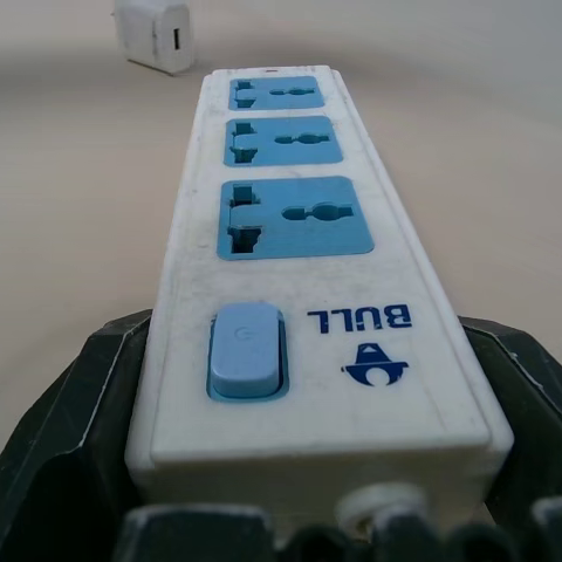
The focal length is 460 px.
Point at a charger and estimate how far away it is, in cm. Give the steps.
Location: (156, 35)
Endpoints: (118, 37), (192, 37)
Size in the image = 192 - 118 = 74 px
True size ~ 4.5 cm
Depth = focal length * true size / size in the image = 460 * 4.5 / 74 = 28.0 cm
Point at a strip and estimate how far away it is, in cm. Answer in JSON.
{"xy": [290, 294], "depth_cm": 8.0}
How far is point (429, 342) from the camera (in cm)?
7.2
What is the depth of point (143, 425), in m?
0.06
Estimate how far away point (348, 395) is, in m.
0.07
